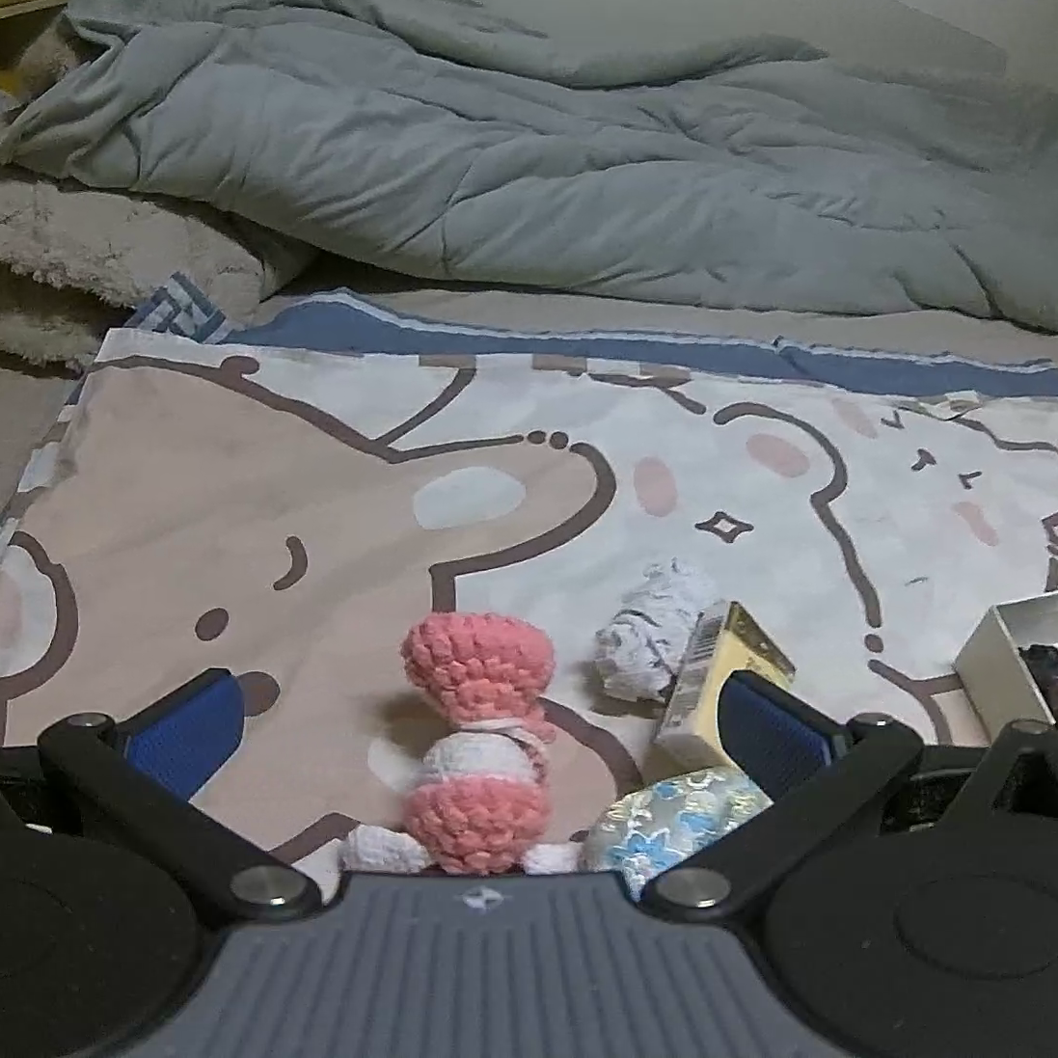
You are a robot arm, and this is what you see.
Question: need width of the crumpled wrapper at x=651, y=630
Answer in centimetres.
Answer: roughly 3.7 cm

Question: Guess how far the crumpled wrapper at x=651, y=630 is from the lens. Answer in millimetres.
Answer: roughly 318 mm

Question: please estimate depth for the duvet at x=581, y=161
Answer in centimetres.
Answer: roughly 66.6 cm

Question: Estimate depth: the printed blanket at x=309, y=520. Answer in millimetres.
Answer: roughly 405 mm

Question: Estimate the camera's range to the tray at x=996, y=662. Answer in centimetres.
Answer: roughly 30.9 cm

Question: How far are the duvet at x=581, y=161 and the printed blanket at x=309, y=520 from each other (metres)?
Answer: roughly 0.486 m

